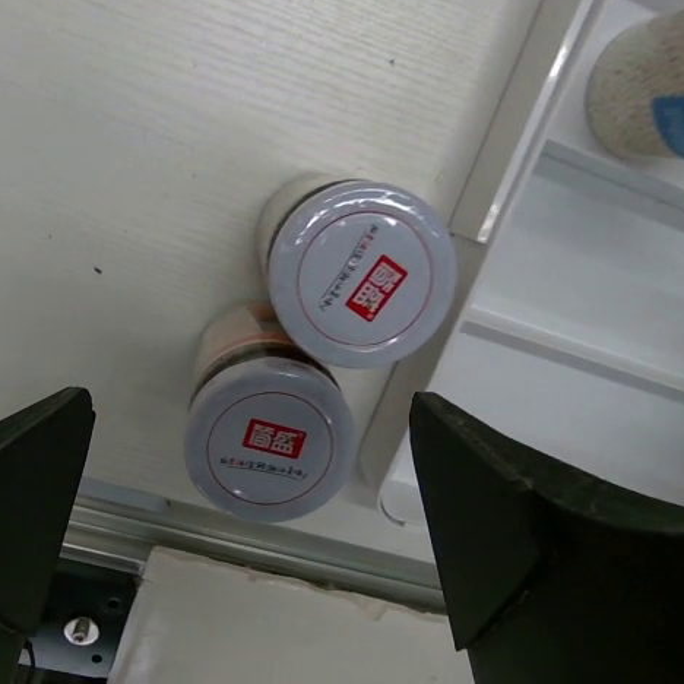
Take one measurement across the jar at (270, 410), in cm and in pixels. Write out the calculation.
Real span ≈ 6.0 cm
Opposite edges: (193, 479), (321, 366)
Span in pixels = √((321 - 193)² + (479 - 366)²) = 171 px
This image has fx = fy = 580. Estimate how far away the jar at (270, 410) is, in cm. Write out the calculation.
Distance = focal length × real span / span in pixels = 580 × 6.0 / 171 = 20.4 cm
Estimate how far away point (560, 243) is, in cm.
27.7
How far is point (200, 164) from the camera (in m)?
0.261
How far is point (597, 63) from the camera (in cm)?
25.1
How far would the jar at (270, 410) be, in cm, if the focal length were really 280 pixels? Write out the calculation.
Distance = focal length × real span / span in pixels = 280 × 6.0 / 171 = 9.8 cm
